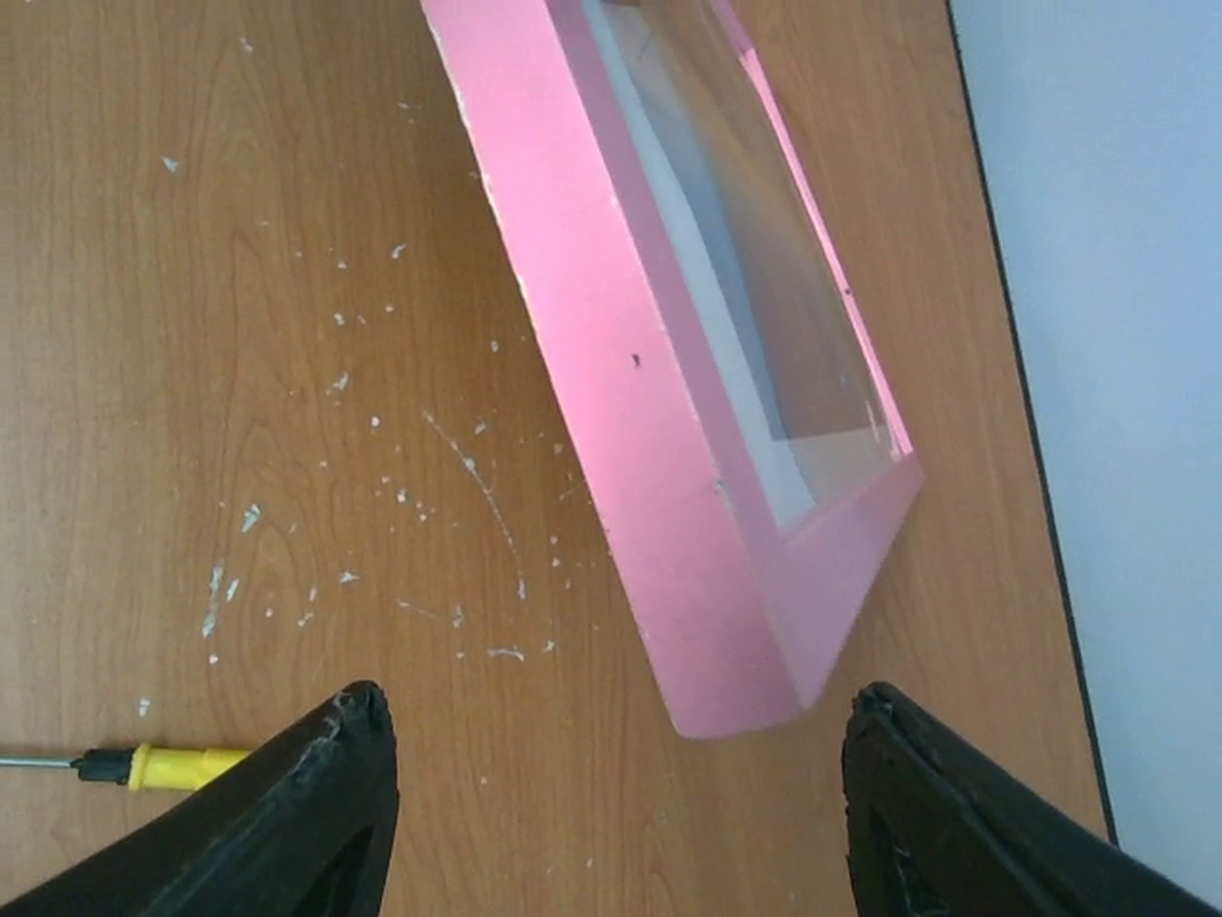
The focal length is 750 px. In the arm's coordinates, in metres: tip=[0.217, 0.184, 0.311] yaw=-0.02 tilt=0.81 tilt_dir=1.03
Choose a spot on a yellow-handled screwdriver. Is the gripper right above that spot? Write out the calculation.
Yellow-handled screwdriver: at (138, 768)
Where the gripper would land: (339, 630)
Gap right in the picture: about -0.079 m
Gap up in the picture: about -0.054 m
Picture right, in the arm's axes = (cos(yaw), sin(yaw)) = (cos(-0.02), sin(-0.02)) = (1.000, -0.020)
Picture up, in the arm's axes = (-sin(yaw), cos(yaw)) = (0.020, 1.000)
Move = gap right * picture right + gap up * picture up = -0.079 * (1.000, -0.020) + (-0.054) * (0.020, 1.000) = (-0.080, -0.052) m
New position = tip + move = (0.217, 0.184) + (-0.080, -0.052) = (0.137, 0.132) m
Distance to move = sqrt((-0.080)^2 + (-0.052)^2) = 0.095 m
Lined up (within 0.02 m)? 0.095 >= 0.02, so no
